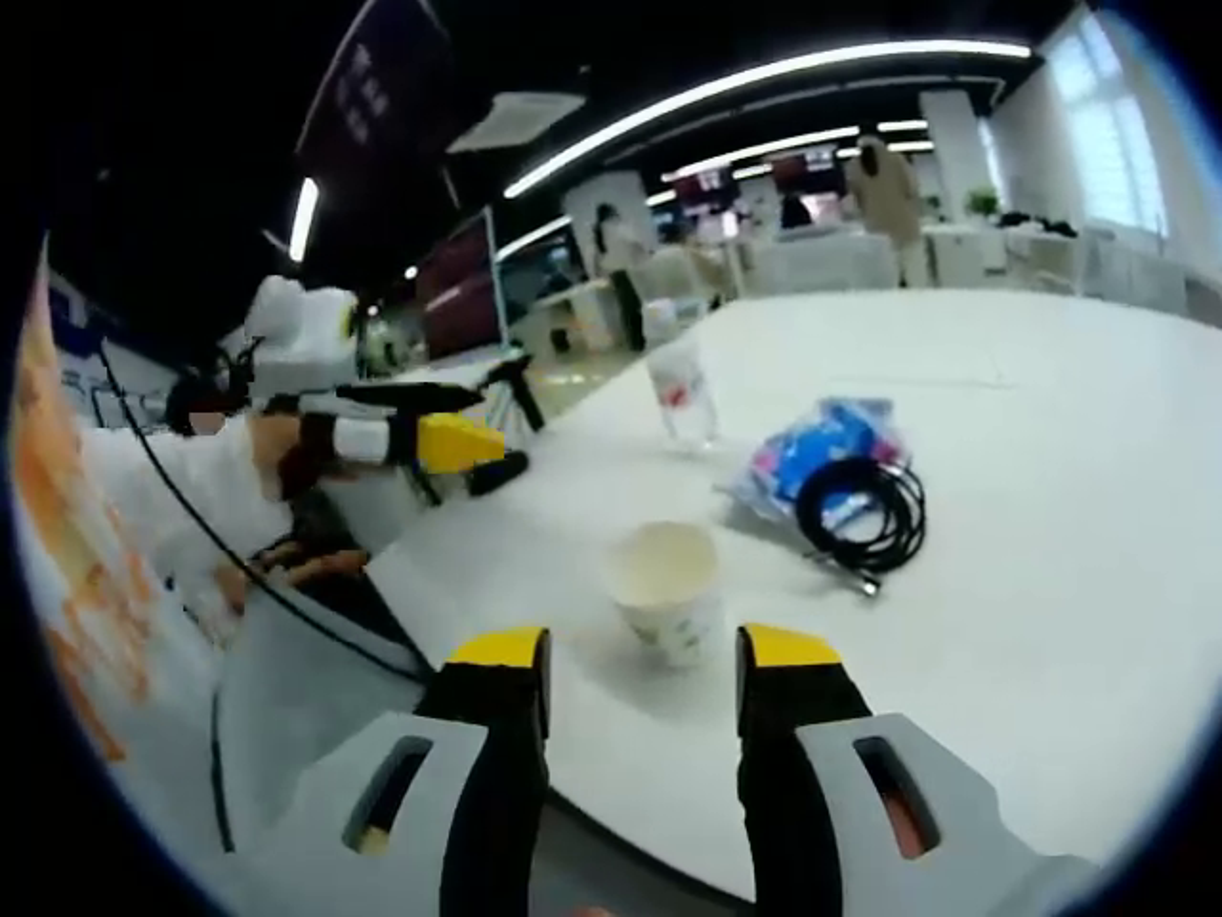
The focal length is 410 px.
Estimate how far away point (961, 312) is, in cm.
60.4
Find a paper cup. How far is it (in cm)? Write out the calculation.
Pixel: (663, 568)
Endpoints: (613, 599), (718, 590)
Size in the image = sqrt((718 - 613)^2 + (599 - 590)^2) = 105 px
Real size: about 5.6 cm
Distance = focal length * real size / size in the image = 410 * 5.6 / 105 = 21.9 cm
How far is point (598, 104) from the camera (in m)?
3.031
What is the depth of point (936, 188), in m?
3.300
